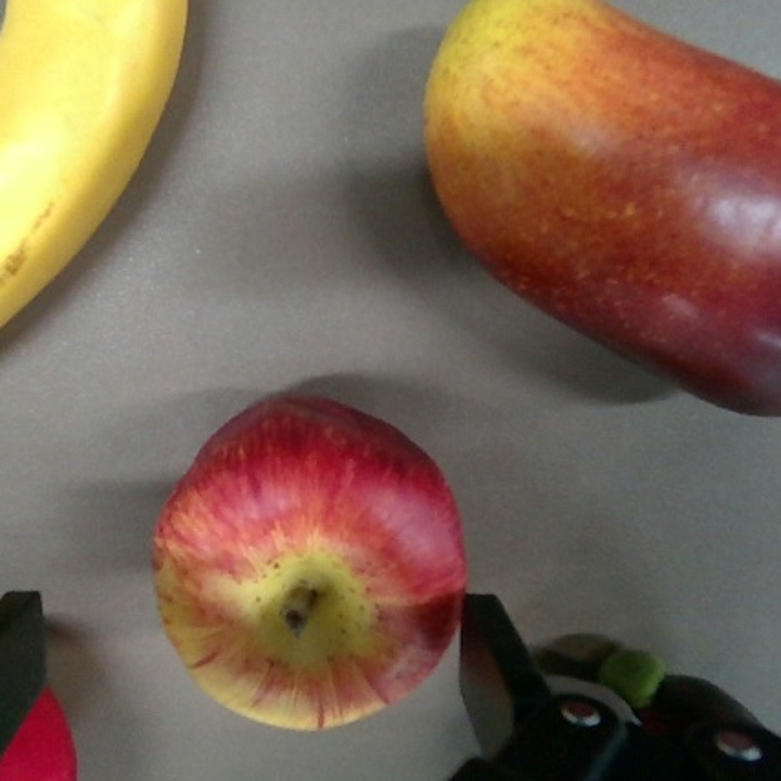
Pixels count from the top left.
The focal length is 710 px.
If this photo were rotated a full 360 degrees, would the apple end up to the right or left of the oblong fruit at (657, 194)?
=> left
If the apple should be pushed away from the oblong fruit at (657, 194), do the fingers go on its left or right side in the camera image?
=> right
